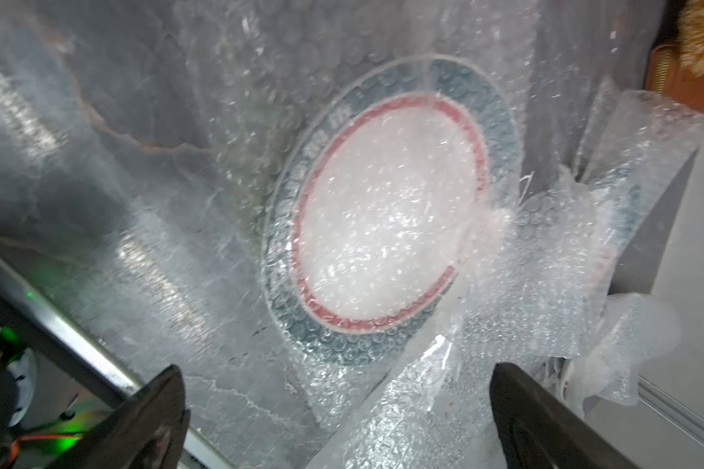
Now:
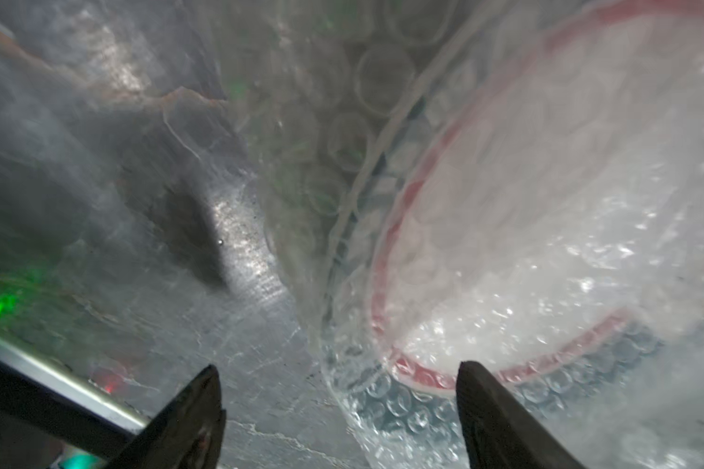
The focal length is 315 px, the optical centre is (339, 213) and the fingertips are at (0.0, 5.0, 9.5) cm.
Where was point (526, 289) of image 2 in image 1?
[374, 241]
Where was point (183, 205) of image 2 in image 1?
[179, 207]
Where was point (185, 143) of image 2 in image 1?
[184, 172]
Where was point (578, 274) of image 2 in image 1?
[397, 231]
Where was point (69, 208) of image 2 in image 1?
[112, 211]
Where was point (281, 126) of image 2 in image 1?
[237, 159]
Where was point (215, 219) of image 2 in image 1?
[197, 215]
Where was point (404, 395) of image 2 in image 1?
[319, 331]
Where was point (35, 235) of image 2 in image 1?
[88, 228]
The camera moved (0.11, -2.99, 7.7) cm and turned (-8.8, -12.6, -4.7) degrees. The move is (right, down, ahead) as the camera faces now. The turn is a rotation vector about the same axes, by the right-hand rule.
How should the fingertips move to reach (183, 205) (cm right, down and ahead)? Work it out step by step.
Same point in image 1: (179, 207)
Lens distortion: small
Corrected for the turn = (179, 207) rotated by (8.8, 12.6, 4.7) degrees = (260, 151)
Disparity in x = 260 - 183 = 77 px
Pixels from centre = 260 - 339 = -79 px
Depth = (focal length * move right - pixels from centre * move ahead) / disparity = (315 * 0.11 - (-79) * 7.7) / 77 = (34.65 - (-608.3)) / 77 = 642.95 / 77 = 8.4 cm
Right of the camera = (x - centre x) * depth / focal length = (183 - 339) * 8.4 / 315 = -4.2 cm
Down from the camera = (y - centre y) * depth / focal length = (205 - 213) * 8.4 / 315 = -0.2 cm
Offset = (right, down, depth) - fingertips = (-4.2, -0.2, 8.4) - (0.0, 5.0, 9.5) = (-4.2, -5.2, -1.1) cm
Would closing now pinch that exact spot? no
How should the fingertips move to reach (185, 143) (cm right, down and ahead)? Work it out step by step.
Same point in image 1: (184, 172)
Lens distortion: small
Corrected for the turn = (184, 172) rotated by (8.8, 12.6, 4.7) degrees = (265, 117)
Disparity in x = 265 - 185 = 80 px
Pixels from centre = 265 - 339 = -74 px
Depth = (focal length * move right - pixels from centre * move ahead) / disparity = (315 * 0.11 - (-74) * 7.7) / 80 = (34.65 - (-569.8)) / 80 = 604.45 / 80 = 7.6 cm
Right of the camera = (x - centre x) * depth / focal length = (185 - 339) * 7.6 / 315 = -3.7 cm
Down from the camera = (y - centre y) * depth / focal length = (143 - 213) * 7.6 / 315 = -1.7 cm
Offset = (right, down, depth) - fingertips = (-3.7, -1.7, 7.6) - (0.0, 5.0, 9.5) = (-3.7, -6.7, -1.9) cm
Would closing now pinch that exact spot? no
